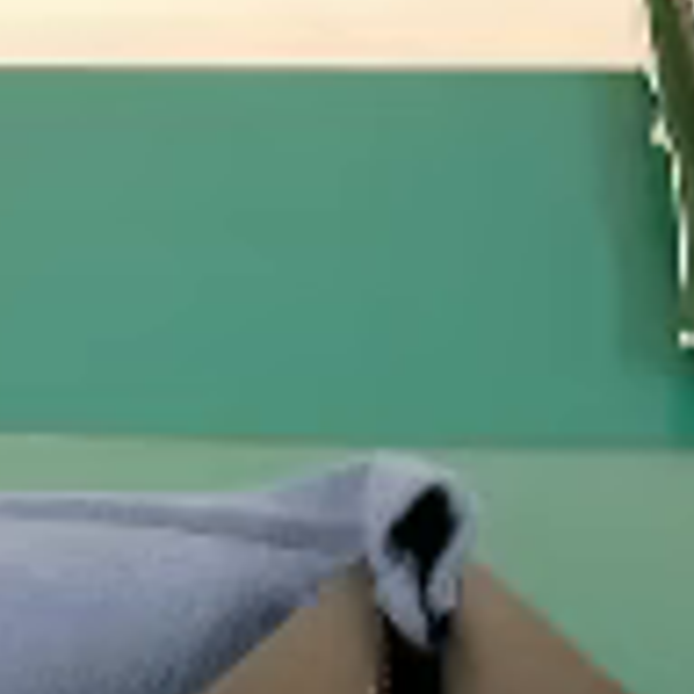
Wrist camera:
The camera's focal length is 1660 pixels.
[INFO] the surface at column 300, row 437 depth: 0.864m
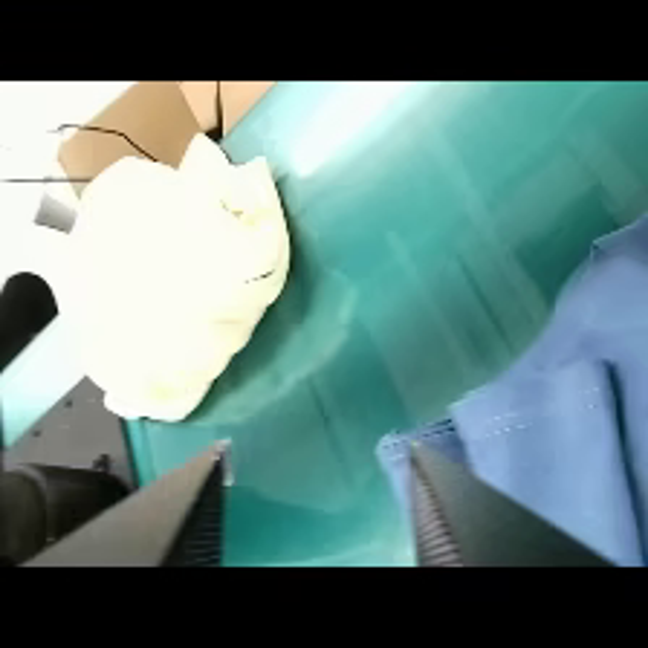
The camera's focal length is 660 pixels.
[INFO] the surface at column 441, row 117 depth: 0.414m
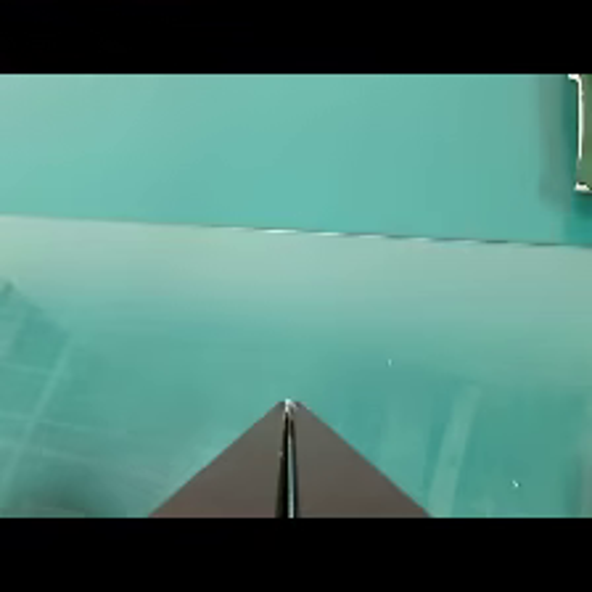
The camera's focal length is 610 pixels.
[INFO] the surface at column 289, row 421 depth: 0.152m
